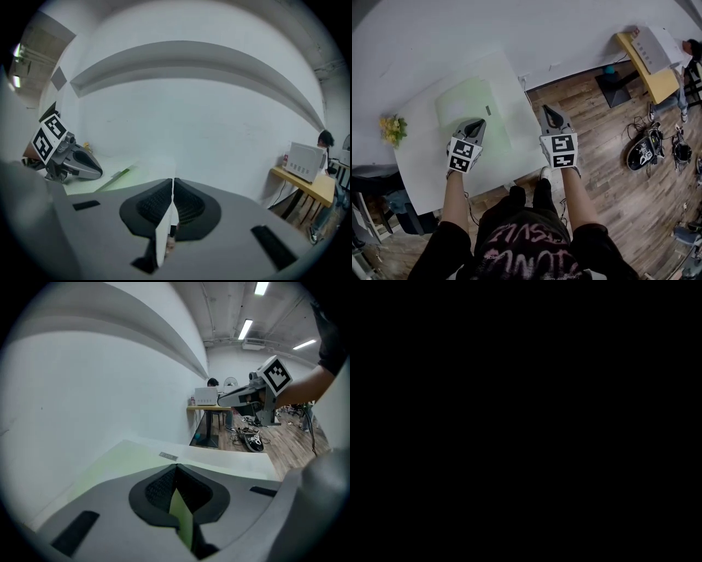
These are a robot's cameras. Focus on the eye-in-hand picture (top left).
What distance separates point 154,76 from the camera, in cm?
I'd say 47.0 cm.

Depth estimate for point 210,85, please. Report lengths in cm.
Roughly 45.6 cm.

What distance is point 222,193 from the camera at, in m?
Close to 0.065 m.

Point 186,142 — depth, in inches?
Roughly 20.2 in.

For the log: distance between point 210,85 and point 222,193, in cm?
Straight line: 58.1 cm.

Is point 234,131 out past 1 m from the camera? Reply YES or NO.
NO

